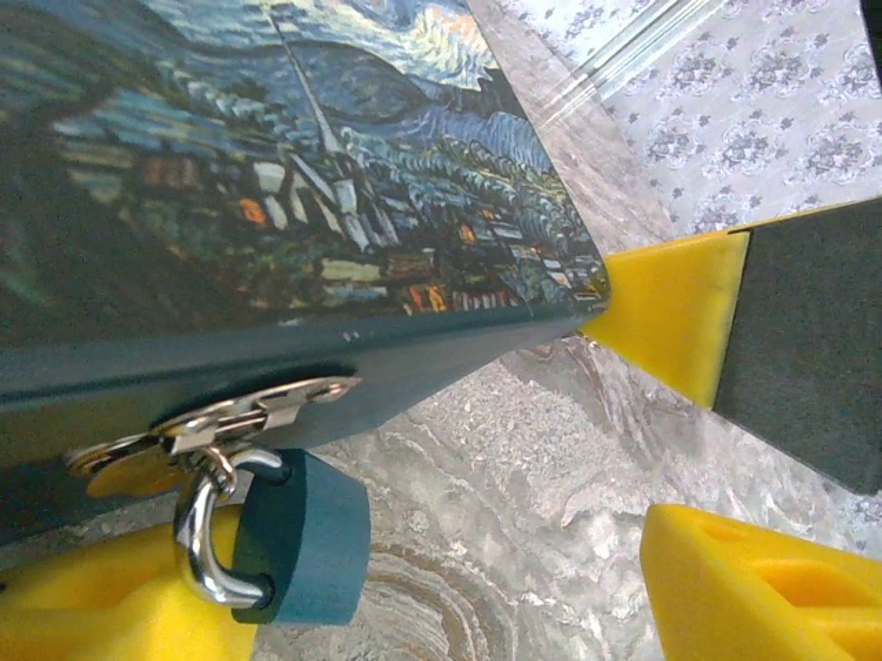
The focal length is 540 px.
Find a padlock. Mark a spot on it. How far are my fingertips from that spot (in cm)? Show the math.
Where the fingertips would meet: pixel (455, 534), depth ≈ 9.3 cm
Padlock: pixel (301, 551), depth ≈ 7.7 cm
Ahead = object depth - fingertip depth = 7.7 - 9.3 = -1.6 cm
Right of the fingertips ≈ -2.2 cm
Down from the fingertips ≈ -0.4 cm
Straight-line distance = sqrt(ahead^2 + right^2 + down^2) = sqrt((-1.6)^2 + (-2.2)^2 + (-0.4)^2) = 2.7 cm
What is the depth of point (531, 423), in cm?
20.9
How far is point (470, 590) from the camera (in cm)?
14.8
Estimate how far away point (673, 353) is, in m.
0.109
